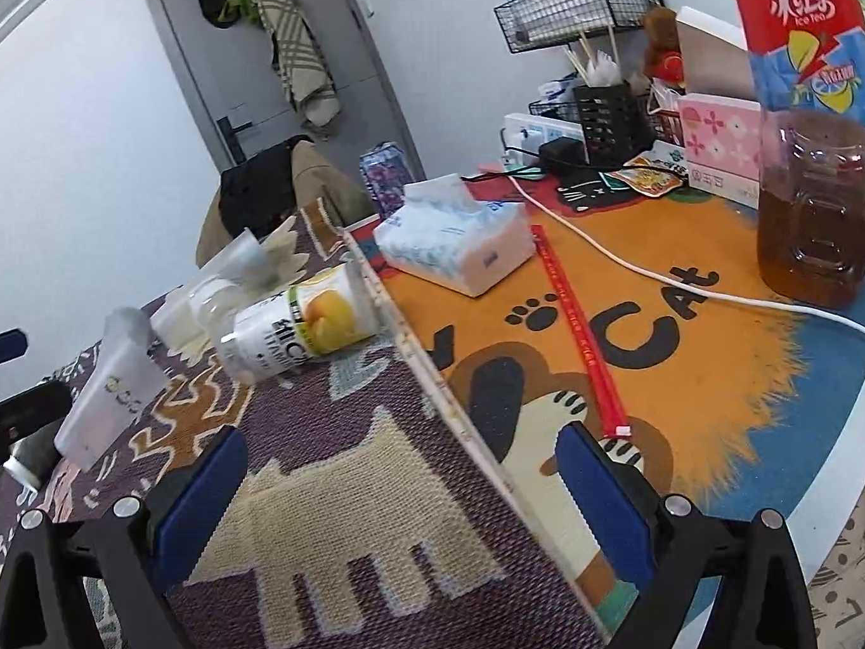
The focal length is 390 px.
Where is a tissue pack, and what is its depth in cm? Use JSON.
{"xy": [458, 244], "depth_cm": 30.9}
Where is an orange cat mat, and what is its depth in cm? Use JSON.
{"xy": [718, 387], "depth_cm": 16.7}
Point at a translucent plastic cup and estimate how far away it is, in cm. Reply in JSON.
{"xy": [112, 390], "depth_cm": 32.0}
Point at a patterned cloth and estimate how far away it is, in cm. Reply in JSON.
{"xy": [375, 545], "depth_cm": 16.9}
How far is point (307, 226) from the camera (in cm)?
57.7
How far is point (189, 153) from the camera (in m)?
1.501
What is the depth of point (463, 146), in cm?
135.4
